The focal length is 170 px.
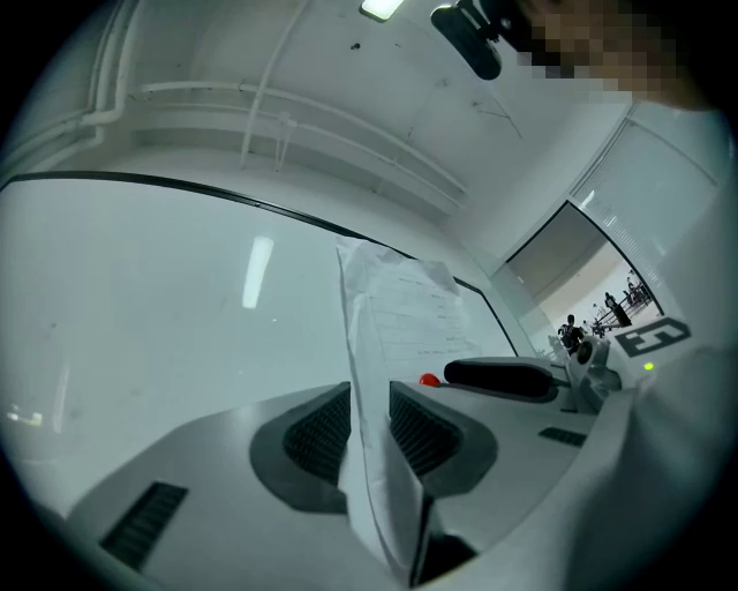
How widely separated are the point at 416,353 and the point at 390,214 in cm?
159.5

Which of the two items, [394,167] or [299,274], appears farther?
[394,167]

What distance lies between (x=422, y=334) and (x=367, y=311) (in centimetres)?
6.9

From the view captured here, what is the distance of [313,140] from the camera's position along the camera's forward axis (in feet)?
3.77

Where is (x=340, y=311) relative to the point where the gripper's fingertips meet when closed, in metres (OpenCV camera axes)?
(-0.031, -0.042, 0.026)

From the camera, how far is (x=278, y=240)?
143 mm

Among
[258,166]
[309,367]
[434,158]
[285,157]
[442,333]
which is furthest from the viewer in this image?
[434,158]

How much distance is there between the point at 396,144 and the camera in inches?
56.81

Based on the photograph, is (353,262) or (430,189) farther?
(430,189)

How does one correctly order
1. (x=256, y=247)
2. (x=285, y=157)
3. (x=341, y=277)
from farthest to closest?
(x=285, y=157), (x=341, y=277), (x=256, y=247)

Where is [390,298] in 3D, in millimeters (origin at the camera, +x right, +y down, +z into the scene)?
(21, 2, 181)

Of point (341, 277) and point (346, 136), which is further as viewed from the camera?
point (346, 136)

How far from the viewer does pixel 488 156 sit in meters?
1.59

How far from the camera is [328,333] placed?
0.385 feet

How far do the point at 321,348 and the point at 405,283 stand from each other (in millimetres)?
139

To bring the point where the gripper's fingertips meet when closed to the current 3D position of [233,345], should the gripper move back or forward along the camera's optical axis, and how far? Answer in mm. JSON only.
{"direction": "back", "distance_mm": 31}

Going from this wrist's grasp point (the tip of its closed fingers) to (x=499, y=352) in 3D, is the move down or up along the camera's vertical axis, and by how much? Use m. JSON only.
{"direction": "down", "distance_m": 0.054}

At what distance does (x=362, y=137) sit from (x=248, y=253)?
77.97 inches

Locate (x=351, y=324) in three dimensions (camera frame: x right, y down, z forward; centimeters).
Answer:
(-1.5, 2.2, 13.4)

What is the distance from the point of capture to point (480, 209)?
173.9 cm

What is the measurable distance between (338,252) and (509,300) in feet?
3.40

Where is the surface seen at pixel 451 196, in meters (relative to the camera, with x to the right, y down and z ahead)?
(1.062, -1.298, 1.972)

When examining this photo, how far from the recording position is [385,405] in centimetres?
10.7

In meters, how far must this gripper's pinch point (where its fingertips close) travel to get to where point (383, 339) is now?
0.04

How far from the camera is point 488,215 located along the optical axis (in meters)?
1.65

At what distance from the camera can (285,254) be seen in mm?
138

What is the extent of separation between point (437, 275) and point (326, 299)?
0.620ft
